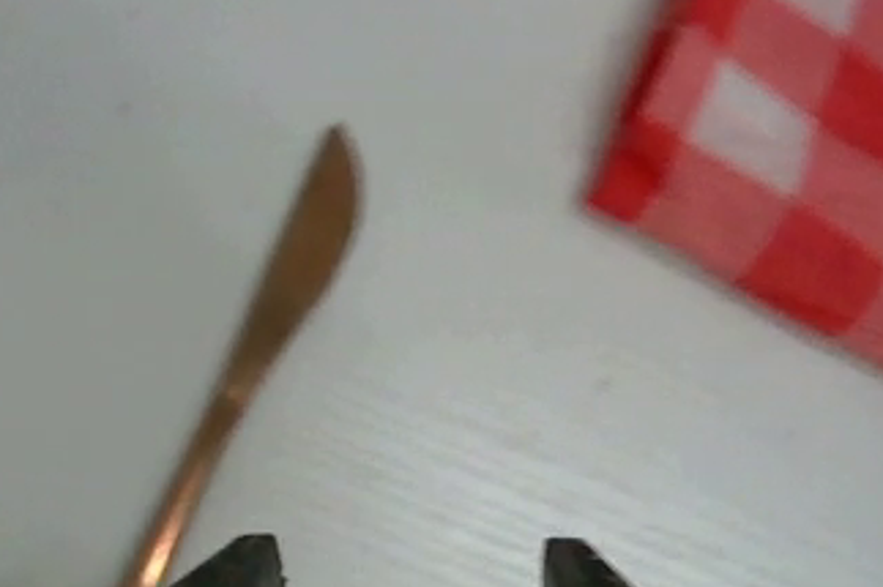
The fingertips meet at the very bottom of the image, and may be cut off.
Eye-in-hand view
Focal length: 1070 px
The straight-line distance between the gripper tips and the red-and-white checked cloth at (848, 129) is 8 inches.
